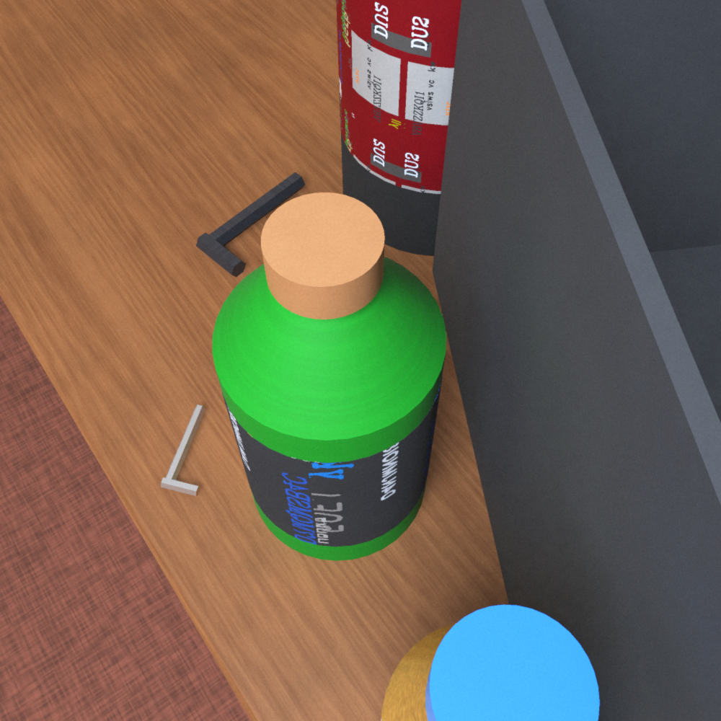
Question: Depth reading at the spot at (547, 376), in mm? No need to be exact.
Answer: 209 mm.

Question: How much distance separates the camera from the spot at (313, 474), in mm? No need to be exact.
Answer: 234 mm.

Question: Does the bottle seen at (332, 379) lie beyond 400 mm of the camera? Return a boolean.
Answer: False

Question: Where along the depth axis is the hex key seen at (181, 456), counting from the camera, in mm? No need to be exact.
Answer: 315 mm.

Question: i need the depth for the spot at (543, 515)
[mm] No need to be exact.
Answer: 228 mm.

